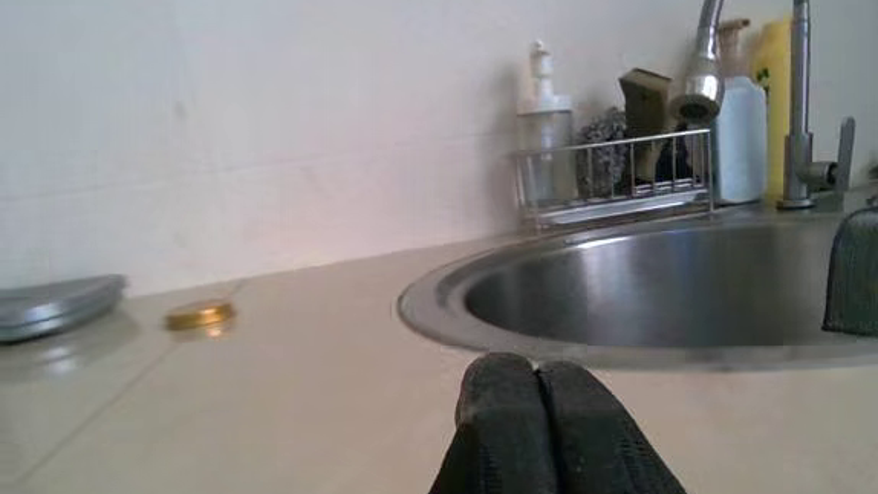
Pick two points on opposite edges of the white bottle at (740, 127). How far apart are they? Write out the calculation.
Physical size: about 18.8 cm
Opposite edges: (740, 20), (740, 202)
Size in pixels = 202 - 20 = 182 px
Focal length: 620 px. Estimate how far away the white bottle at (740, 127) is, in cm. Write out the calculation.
Distance = focal length * physical size / size in pixels = 620 * 18.8 / 182 = 64.0 cm
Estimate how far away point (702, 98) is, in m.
0.447
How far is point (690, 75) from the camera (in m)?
0.452
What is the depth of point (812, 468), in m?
0.168
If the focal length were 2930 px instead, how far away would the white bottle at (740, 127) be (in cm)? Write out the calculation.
Distance = focal length * physical size / size in pixels = 2930 * 18.8 / 182 = 302.7 cm
